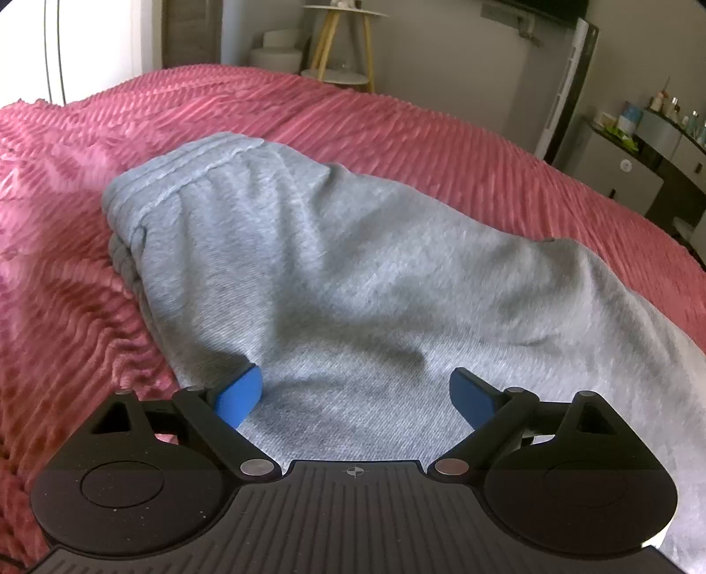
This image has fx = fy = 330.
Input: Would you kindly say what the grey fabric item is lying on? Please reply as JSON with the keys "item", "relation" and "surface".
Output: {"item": "grey fabric item", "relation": "on", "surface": "pinkish-red ribbed cover"}
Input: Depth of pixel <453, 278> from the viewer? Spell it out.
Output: twenty-one centimetres
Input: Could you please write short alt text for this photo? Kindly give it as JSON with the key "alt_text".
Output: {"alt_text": "A black gripper with blue tips in front of a grey garment spread on a pinkish-red ribbed cover, with furniture in the background."}
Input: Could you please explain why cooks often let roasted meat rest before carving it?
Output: Resting lets the juices settle and thicken, so less of them run out when the meat is carved.
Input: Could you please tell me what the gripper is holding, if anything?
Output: The gripper doesn't appear to be holding anything, as its jaws are open in front of the grey fabric.
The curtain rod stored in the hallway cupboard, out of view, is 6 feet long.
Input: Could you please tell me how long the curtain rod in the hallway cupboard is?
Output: 6 feet long
